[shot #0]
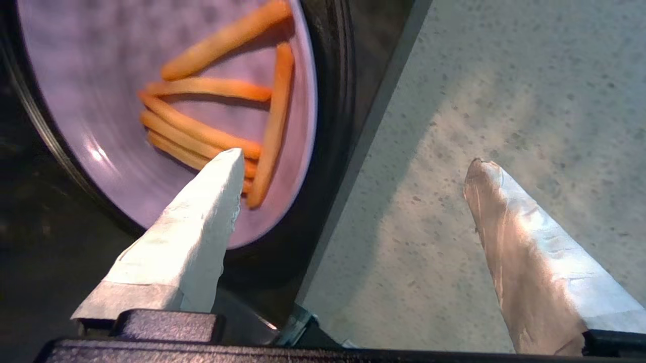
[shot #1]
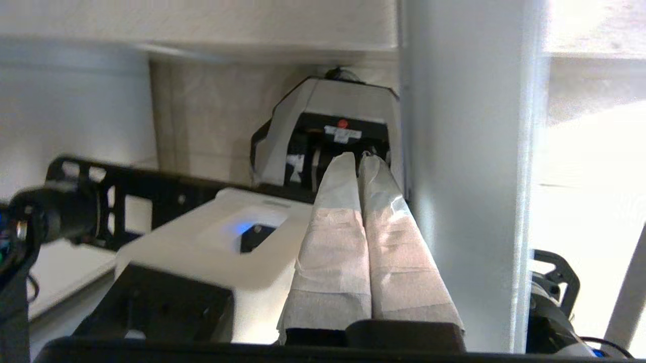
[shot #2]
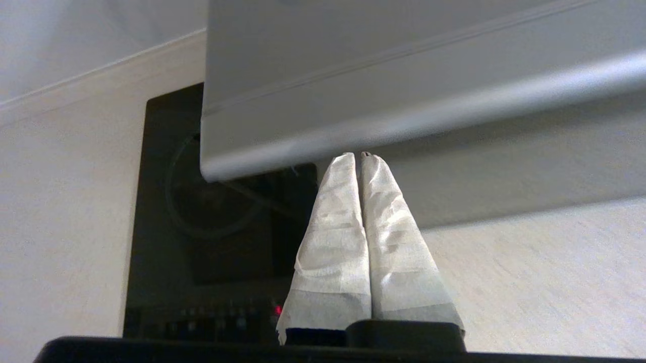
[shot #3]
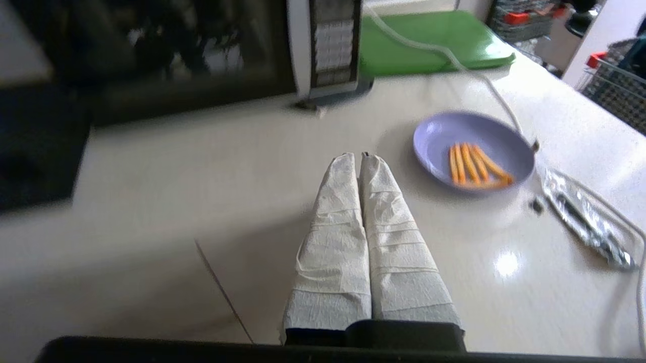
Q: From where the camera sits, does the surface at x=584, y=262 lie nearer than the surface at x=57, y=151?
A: Yep.
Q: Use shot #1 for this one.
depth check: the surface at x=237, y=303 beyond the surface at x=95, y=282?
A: Nope.
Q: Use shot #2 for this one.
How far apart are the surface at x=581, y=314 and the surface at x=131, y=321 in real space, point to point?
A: 0.551 m.
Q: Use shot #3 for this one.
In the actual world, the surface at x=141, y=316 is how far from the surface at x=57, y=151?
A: 0.360 m.
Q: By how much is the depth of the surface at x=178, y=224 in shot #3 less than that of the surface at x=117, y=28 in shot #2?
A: 0.083 m.
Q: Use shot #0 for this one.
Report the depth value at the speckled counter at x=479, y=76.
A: 0.186 m.
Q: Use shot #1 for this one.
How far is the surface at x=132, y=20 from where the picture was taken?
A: 0.386 m.
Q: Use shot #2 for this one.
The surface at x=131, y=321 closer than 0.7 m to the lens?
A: Yep.
